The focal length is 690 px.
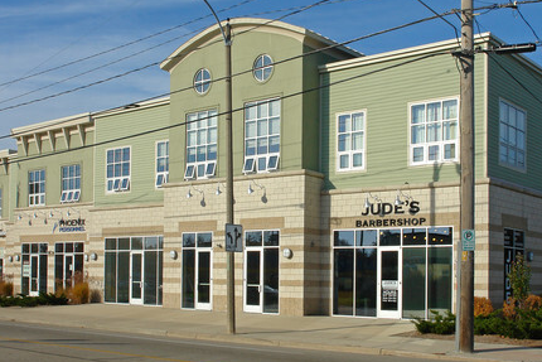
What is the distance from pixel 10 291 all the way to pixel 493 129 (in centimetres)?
2797

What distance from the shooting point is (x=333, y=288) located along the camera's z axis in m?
25.1

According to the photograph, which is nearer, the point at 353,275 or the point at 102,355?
the point at 102,355

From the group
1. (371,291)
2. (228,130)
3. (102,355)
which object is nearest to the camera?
(102,355)

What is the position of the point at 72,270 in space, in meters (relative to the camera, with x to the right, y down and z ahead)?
(-10.55, 4.76, 36.87)

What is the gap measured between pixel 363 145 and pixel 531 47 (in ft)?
32.3

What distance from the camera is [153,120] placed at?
32.9 m

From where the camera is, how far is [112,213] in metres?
33.8

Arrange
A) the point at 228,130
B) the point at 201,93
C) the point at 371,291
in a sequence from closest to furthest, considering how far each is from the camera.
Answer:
1. the point at 228,130
2. the point at 371,291
3. the point at 201,93

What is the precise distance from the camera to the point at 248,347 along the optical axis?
17.5m

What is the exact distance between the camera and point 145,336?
2071 centimetres

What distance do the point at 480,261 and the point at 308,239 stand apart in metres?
6.18

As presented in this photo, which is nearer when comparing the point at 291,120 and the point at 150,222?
the point at 291,120

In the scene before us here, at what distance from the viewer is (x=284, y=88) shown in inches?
1025

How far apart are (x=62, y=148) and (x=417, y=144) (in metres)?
22.9

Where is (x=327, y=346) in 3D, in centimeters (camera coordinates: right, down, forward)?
(143, 419, 1752)

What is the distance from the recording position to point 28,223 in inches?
1577

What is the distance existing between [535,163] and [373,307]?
8.18 m

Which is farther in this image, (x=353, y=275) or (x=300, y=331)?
(x=353, y=275)

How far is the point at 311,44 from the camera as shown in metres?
26.1

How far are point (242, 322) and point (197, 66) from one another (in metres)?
11.3

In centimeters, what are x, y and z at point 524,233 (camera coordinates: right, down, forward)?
(887, 185, 2410)

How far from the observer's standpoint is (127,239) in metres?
33.1
